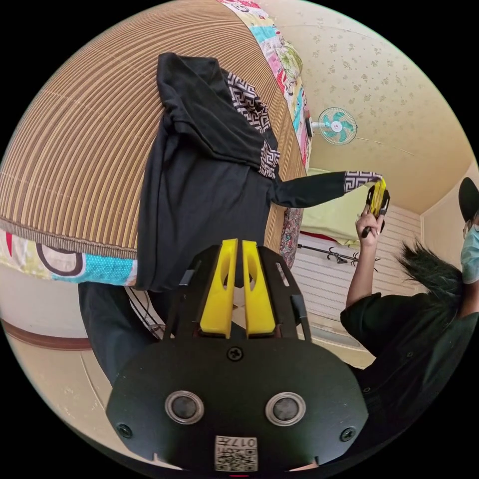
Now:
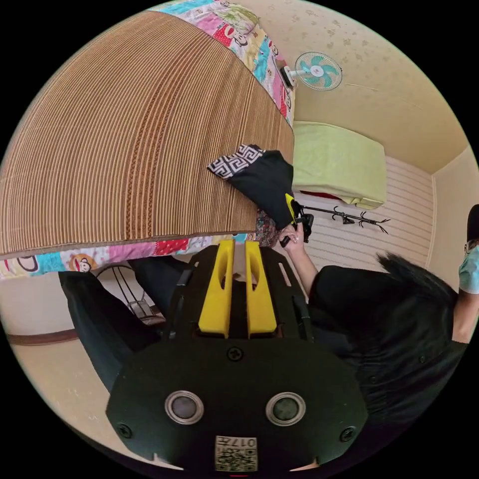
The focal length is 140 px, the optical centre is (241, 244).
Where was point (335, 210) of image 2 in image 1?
[330, 250]
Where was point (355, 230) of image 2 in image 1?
[347, 269]
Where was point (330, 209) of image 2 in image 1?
[325, 249]
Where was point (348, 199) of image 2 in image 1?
[343, 241]
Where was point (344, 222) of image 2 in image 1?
[338, 262]
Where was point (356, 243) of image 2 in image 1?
[347, 281]
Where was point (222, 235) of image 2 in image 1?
hidden
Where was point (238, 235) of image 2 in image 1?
hidden
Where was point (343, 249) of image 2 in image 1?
[334, 286]
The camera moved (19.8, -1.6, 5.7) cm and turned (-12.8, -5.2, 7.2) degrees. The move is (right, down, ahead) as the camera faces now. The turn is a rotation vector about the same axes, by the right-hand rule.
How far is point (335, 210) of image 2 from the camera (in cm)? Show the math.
Match in image 1: (330, 250)
Lens distortion: too large to triangulate
Estimated depth ≈ 173.6 cm
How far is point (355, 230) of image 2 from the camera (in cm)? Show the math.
Match in image 1: (347, 269)
Lens distortion: too large to triangulate
Estimated depth ≈ 164.3 cm
